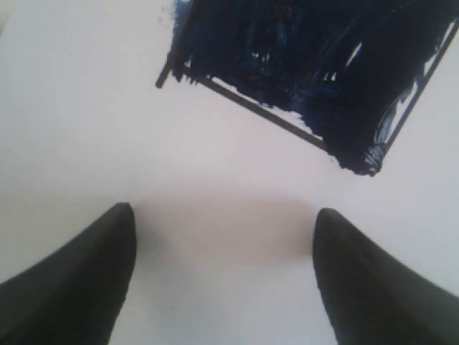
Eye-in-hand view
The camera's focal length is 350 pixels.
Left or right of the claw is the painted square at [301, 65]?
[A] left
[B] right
B
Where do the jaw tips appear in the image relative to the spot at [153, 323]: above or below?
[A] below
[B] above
B
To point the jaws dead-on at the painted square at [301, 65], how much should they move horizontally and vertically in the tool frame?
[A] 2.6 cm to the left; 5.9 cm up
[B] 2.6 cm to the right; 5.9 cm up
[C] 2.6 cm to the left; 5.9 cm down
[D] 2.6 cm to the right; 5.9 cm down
B
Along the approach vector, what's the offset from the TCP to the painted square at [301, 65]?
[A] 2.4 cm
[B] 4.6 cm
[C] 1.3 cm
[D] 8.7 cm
A
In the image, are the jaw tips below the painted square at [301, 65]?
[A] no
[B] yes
B
